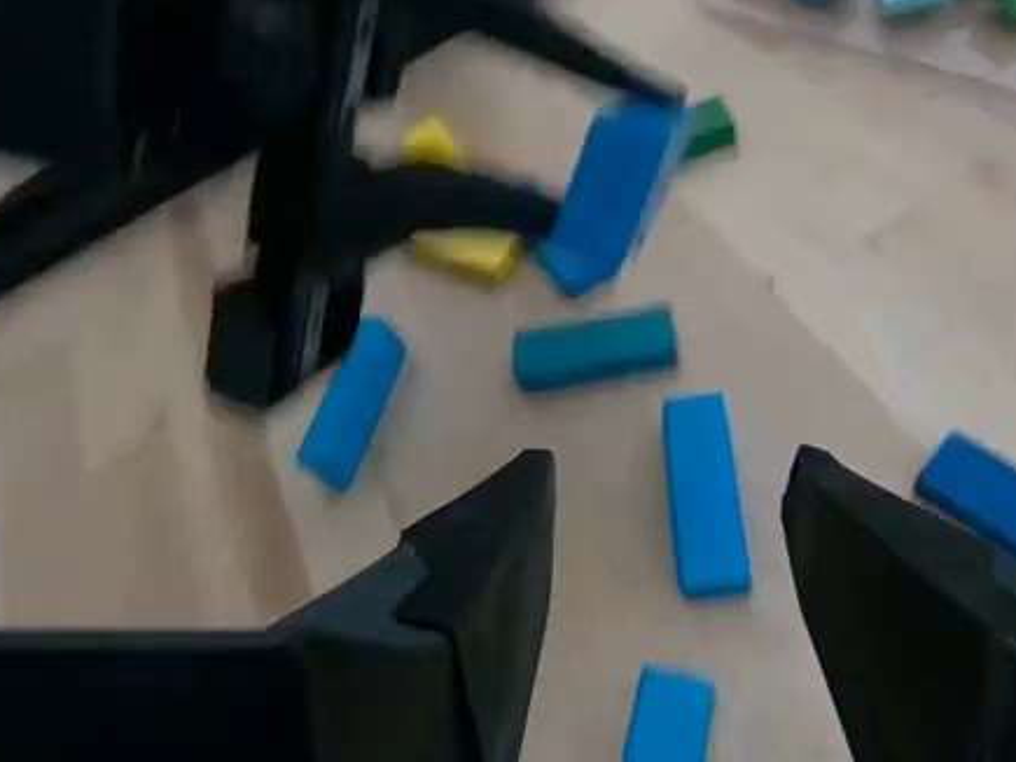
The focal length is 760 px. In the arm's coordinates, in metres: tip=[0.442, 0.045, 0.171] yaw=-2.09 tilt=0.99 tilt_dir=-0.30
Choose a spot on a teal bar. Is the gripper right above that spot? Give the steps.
Teal bar: pixel (594, 347)
Going straight down, the gripper lands at: (804, 688)
Error right in the image ≈ -0.068 m
Error up in the image ≈ 0.137 m
Image right, in the arm's axes = (cos(yaw), sin(yaw)) = (cos(-2.09), sin(-2.09)) = (-0.496, -0.868)
Image up, in the arm's axes = (-sin(yaw), cos(yaw)) = (0.868, -0.496)
Move = error right · image right + error up · image up = -0.068 · (-0.496, -0.868) + 0.137 · (0.868, -0.496) = (0.153, -0.009) m
Target = tip + move = (0.442, 0.045) + (0.153, -0.009) = (0.595, 0.036) m
Length of the move = √(0.153² + (-0.009)²) = 0.153 m
Lined up (within 0.02 m)? 0.153 ≥ 0.02, so no
